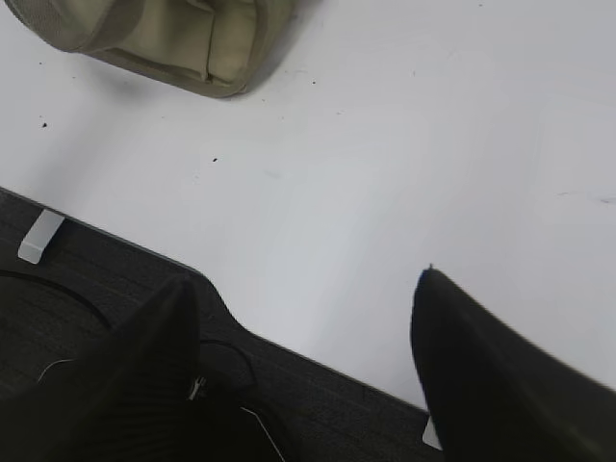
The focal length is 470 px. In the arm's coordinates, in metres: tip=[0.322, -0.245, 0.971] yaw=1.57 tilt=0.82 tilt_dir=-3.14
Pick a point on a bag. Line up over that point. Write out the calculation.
Bag: pixel (204, 47)
Spot straight below the gripper: (297, 397)
Gap right in the image ≈ -0.072 m
Gap up in the image ≈ 0.231 m
Image right, in the arm's axes = (cos(yaw), sin(yaw)) = (cos(1.57), sin(1.57)) = (0.001, 1.000)
Image up, in the arm's axes = (-sin(yaw), cos(yaw)) = (-1.000, 0.001)
Move = gap right × image right + gap up × image up = -0.072 × (0.001, 1.000) + 0.231 × (-1.000, 0.001) = (-0.231, -0.072) m
Goal = tip + move = (0.322, -0.245) + (-0.231, -0.072) = (0.091, -0.317) m
Length of the move = √((-0.231)² + (-0.072)²) = 0.242 m
Already lined up (within 0.02 m)? 0.242 ≥ 0.02, so no
